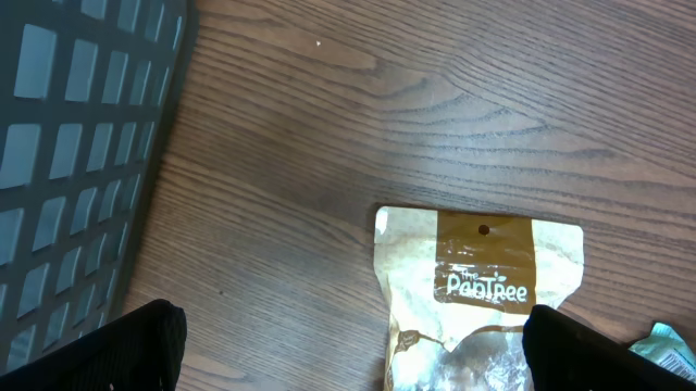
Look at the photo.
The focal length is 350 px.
TCP correction for the green packet near [663, 348]	Right by 248 mm / down by 156 mm
TCP to the green packet near [663, 348] along tool axis	125 mm
